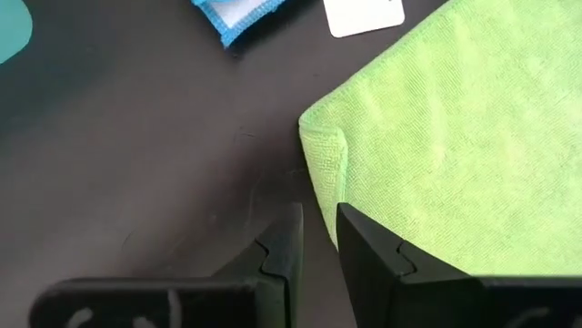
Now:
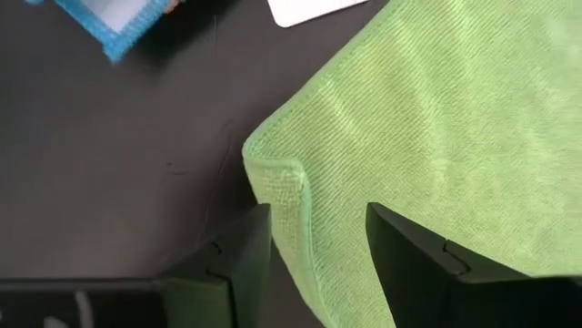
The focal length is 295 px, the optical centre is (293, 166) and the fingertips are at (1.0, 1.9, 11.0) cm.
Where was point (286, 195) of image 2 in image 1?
[331, 152]
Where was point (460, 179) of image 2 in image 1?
[454, 165]
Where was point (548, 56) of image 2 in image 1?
[526, 80]
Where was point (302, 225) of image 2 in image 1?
[340, 175]
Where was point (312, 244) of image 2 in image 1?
[344, 193]
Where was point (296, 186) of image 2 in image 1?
[339, 147]
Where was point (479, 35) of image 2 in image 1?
[477, 60]
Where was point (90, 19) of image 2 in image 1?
[216, 17]
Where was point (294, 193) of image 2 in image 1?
[337, 152]
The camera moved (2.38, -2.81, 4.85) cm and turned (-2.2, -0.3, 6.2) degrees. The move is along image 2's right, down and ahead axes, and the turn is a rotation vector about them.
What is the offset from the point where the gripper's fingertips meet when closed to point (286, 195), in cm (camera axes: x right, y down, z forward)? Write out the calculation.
In image 1: (331, 152)
Lens distortion: small
Without the rotation = (331, 152) rotated by (2.2, 0.3, -6.2) degrees = (330, 137)
Disparity in y = 137 - 195 = -58 px
Pixels from centre = 137 - 166 = -29 px
Depth = (focal length * move down - pixels from centre * move ahead) / disparity = (295 * (-2.81) - (-29) * 4.85) / (-58) = (-828.95 - (-140.65)) / (-58) = -688.3 / (-58) = 11.9 cm
Right of the camera = (x - centre x) * depth / focal length = (286 - 293) * 11.9 / 295 = -0.3 cm
Down from the camera = (y - centre y) * depth / focal length = (195 - 166) * 11.9 / 295 = 1.2 cm
From the fingertips = (right, down, depth) - fingertips = (-0.3, 1.2, 11.9) - (1.0, 1.9, 11.0) = (-1.3, -0.7, 0.9) cm
If I closed now, would that point be between the fingertips? maybe
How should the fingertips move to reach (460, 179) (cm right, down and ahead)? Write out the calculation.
In image 1: (454, 165)
Lens distortion: small
Without the rotation = (454, 165) rotated by (2.2, 0.3, -6.2) degrees = (455, 136)
Disparity in y = 136 - 179 = -43 px
Pixels from centre = 136 - 166 = -30 px
Depth = (focal length * move down - pixels from centre * move ahead) / disparity = (295 * (-2.81) - (-30) * 4.85) / (-43) = (-828.95 - (-145.5)) / (-43) = -683.45 / (-43) = 15.9 cm
Right of the camera = (x - centre x) * depth / focal length = (460 - 293) * 15.9 / 295 = 9.0 cm
Down from the camera = (y - centre y) * depth / focal length = (179 - 166) * 15.9 / 295 = 0.7 cm
From the fingertips = (right, down, depth) - fingertips = (9.0, 0.7, 15.9) - (1.0, 1.9, 11.0) = (8.0, -1.2, 4.9) cm
If I closed now, would that point be between the fingertips? no
